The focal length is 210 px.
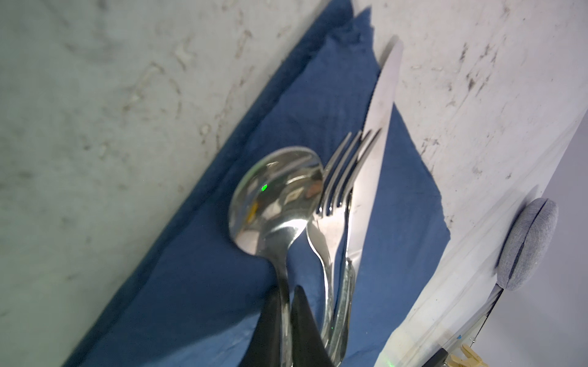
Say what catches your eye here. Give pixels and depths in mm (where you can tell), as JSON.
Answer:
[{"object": "knife", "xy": [378, 120], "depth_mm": 87}, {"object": "spoon", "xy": [277, 197]}, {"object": "dark navy paper napkin", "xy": [190, 302], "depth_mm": 73}, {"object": "fork", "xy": [337, 197], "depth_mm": 91}]

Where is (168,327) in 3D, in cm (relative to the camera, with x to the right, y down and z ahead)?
(-4.2, 4.8, 7.2)

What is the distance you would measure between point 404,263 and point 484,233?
17.0cm

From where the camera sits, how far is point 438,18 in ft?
0.289

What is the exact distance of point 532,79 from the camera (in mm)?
155

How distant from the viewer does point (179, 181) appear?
2.41 inches

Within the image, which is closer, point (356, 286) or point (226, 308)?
point (226, 308)

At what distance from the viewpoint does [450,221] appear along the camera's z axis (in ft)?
0.570

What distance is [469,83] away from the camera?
0.381ft

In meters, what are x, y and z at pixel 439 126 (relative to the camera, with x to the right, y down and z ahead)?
(0.085, -0.029, 0.117)

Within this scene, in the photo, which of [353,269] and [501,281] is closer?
[353,269]

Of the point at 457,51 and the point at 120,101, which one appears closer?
the point at 120,101

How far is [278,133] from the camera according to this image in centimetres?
6.7

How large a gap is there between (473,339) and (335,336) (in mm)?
591

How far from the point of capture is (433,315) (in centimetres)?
25.3

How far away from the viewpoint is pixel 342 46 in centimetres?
6.5

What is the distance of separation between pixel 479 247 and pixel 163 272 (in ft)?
1.073
